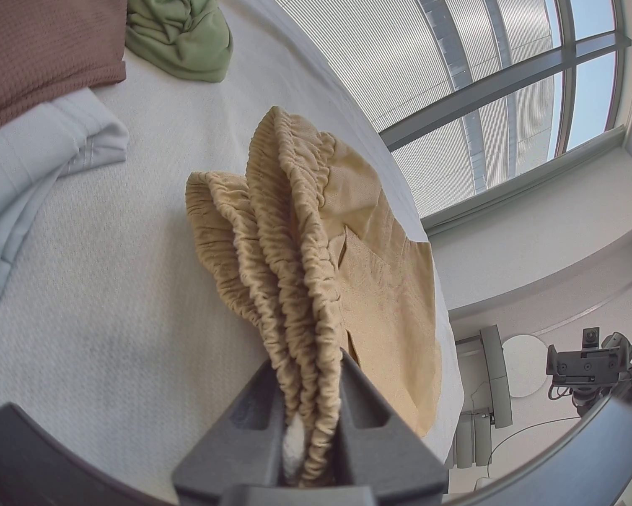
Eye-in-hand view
distance pixel x=273, y=97 to pixel x=145, y=309 (millimetres): 227
pixel x=145, y=309 observed depth (millimetres): 67
farther item, pixel x=426, y=169 vs pixel x=273, y=97: pixel x=426, y=169
pixel x=219, y=361 depth (millimetres): 85
deeper object, pixel x=376, y=84 vs pixel x=460, y=309: pixel x=460, y=309
measured distance pixel x=235, y=162 to pixel x=219, y=361 (millimetres): 116
pixel x=235, y=162 depth value (millimetres): 128
